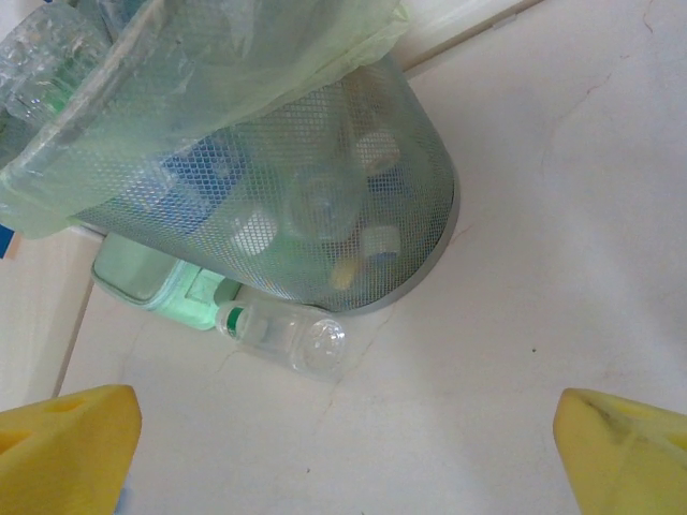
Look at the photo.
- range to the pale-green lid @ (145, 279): 0.48m.
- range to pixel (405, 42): 0.49m.
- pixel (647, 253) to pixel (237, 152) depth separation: 0.05m.
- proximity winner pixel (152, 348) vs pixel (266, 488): Pixel (266, 488).
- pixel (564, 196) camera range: 0.33m.
